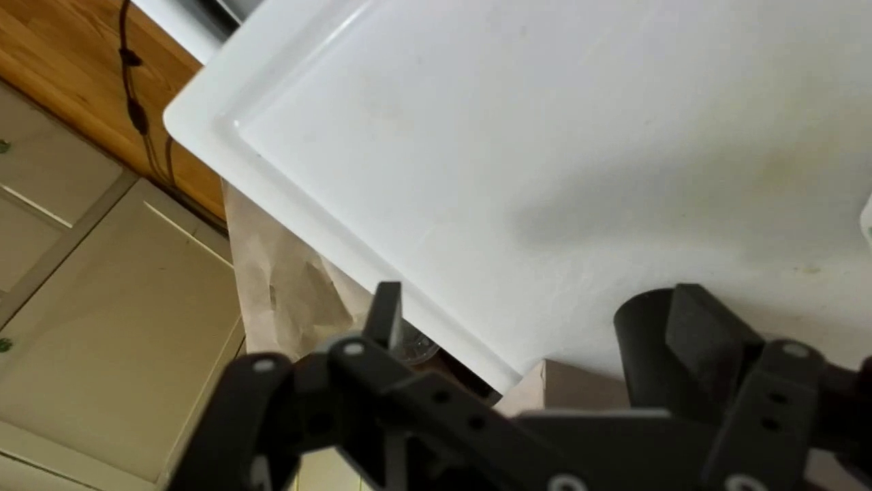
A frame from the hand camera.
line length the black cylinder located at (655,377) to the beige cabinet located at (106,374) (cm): 140
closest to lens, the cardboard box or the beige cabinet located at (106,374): cardboard box
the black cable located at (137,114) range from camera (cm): 137
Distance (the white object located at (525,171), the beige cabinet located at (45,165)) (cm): 158
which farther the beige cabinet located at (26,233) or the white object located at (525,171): beige cabinet
